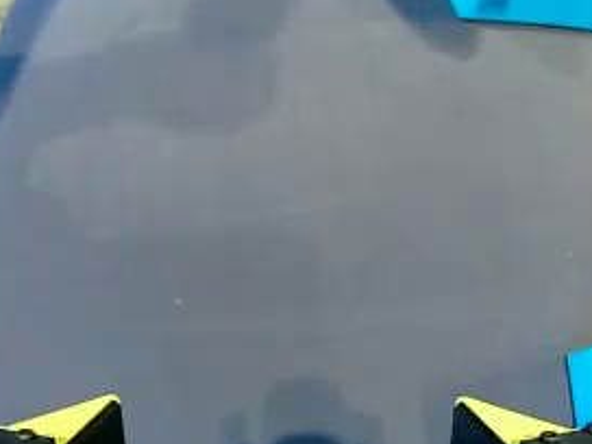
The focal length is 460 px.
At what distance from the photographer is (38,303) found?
0.386 m

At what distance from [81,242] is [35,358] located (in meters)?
0.121

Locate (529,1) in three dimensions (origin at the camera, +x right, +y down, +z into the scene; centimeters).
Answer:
(29.2, -27.8, 47.1)

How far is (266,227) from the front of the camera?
1.347 ft

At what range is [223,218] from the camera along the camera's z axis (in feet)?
1.360

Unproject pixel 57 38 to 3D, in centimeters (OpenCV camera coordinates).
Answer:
(-31.9, -25.1, 52.4)

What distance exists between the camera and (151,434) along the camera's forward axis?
0.341 m

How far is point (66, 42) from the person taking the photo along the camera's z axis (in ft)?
1.698

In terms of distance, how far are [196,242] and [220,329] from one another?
0.083 metres

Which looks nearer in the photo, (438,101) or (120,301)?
(120,301)

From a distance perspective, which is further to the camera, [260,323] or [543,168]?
[543,168]

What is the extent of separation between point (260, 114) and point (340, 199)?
12.4cm

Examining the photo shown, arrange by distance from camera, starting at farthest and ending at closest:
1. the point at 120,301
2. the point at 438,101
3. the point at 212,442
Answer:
1. the point at 438,101
2. the point at 120,301
3. the point at 212,442

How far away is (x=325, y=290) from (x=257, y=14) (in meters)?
0.345

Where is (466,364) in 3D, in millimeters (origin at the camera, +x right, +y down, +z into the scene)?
(146, 120, 359)

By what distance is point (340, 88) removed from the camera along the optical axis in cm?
46.8

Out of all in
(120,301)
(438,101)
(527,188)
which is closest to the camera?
(120,301)

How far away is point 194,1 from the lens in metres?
0.533

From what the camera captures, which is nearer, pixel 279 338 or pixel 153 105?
pixel 279 338

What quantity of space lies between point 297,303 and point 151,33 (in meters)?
0.374

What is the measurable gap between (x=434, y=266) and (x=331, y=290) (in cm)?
9.4

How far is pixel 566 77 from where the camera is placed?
47.8cm

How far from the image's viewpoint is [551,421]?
1.098 ft
